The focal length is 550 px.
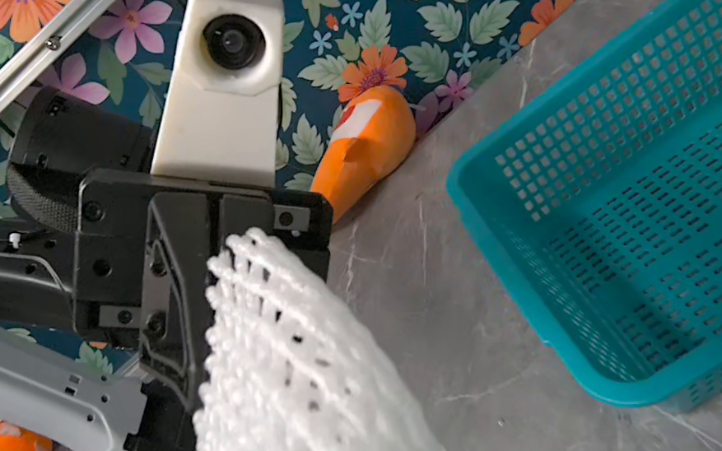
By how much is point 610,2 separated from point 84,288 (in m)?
0.72

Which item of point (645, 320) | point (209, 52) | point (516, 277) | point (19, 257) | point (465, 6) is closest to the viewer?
point (209, 52)

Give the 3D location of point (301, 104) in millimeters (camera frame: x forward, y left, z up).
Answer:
(767, 85, 160)

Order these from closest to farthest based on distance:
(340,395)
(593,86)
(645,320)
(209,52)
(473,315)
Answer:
(340,395)
(209,52)
(645,320)
(593,86)
(473,315)

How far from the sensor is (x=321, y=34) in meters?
0.73

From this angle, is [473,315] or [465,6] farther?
[465,6]

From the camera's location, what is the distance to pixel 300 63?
2.423 feet

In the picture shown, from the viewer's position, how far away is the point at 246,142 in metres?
0.21

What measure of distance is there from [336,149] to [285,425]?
2.050 feet

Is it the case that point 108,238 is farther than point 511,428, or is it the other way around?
point 511,428

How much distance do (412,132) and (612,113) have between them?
0.909 ft

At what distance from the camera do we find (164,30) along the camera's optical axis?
65.3cm

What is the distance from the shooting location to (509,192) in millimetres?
538

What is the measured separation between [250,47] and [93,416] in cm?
37.6

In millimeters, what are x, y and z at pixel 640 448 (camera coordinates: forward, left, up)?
(413, -191, -144)

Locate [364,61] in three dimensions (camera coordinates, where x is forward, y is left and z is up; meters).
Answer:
(0.770, -0.002, 0.214)

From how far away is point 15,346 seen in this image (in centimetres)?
42.0

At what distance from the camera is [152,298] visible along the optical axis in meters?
0.18

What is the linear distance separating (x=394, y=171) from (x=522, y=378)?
0.35 meters

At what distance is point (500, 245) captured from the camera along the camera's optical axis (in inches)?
17.50

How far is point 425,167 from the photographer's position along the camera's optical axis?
730 millimetres

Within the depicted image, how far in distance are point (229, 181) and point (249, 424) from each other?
0.434ft
